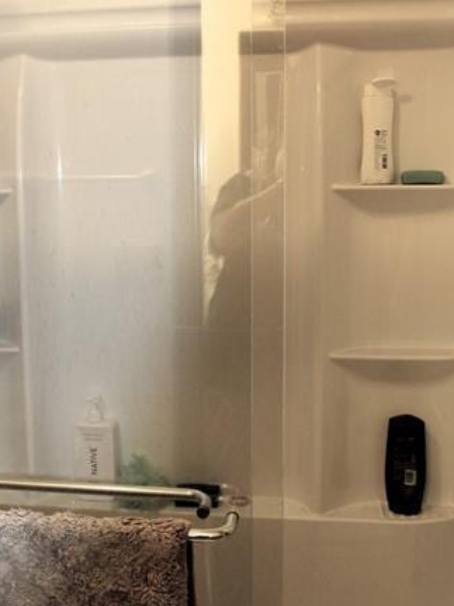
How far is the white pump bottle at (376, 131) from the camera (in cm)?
168.5
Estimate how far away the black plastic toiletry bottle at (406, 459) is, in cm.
173.9
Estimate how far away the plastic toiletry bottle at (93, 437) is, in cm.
154.9
